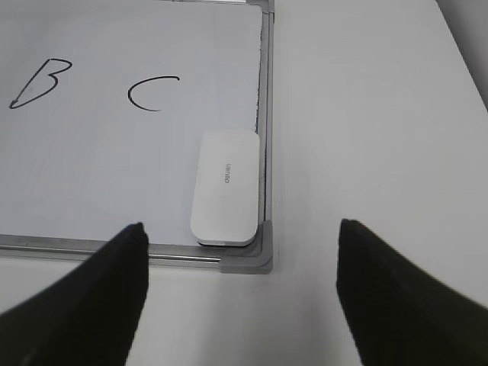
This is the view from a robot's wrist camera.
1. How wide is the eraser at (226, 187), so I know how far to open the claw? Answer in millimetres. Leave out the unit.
61
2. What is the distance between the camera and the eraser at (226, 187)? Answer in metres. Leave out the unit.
0.354
